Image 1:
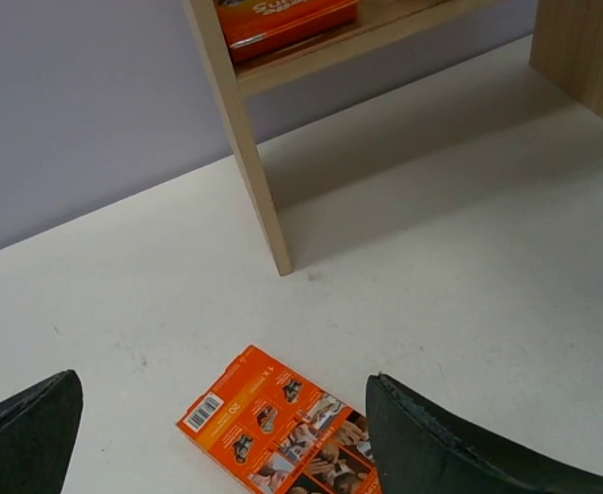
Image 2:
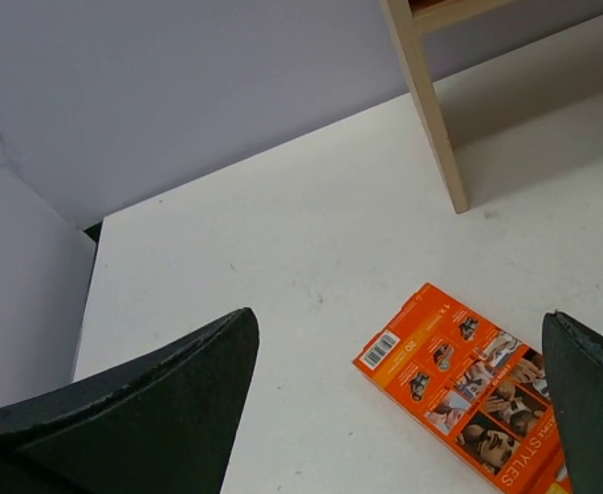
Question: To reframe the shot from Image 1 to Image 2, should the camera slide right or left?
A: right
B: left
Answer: B: left

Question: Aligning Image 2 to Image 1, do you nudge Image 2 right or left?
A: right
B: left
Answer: B: left

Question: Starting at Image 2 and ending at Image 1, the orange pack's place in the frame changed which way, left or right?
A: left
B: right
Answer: A: left

